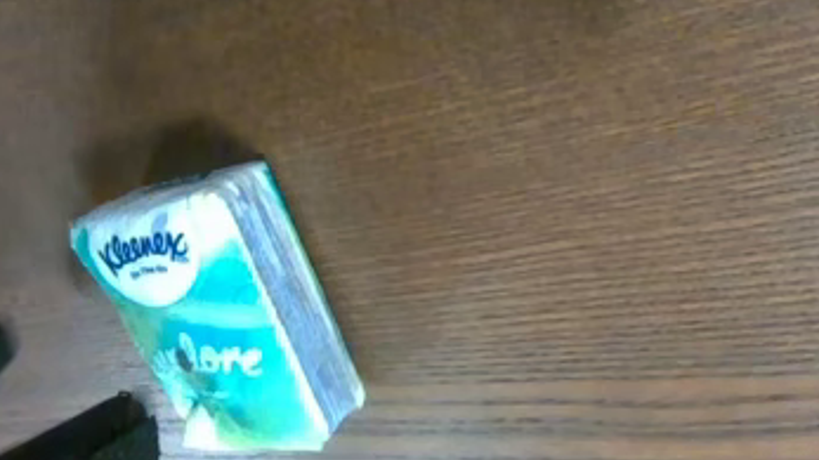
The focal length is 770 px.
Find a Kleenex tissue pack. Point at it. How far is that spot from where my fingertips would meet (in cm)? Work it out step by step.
Where the fingertips would meet: pixel (517, 441), depth ~ 9.5 cm
Kleenex tissue pack: pixel (187, 248), depth ~ 18.6 cm
Forward = object depth - fingertip depth = 18.6 - 9.5 = 9.1 cm
Right of the fingertips ~ -8.1 cm
Down from the fingertips ~ -1.3 cm
Straight-line distance = sqrt(forward**2 + right**2 + down**2) = sqrt(9.1**2 + (-8.1)**2 + (-1.3)**2) = 12.3 cm
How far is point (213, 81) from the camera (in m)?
0.198
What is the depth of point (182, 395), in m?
0.204
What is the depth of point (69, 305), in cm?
25.4
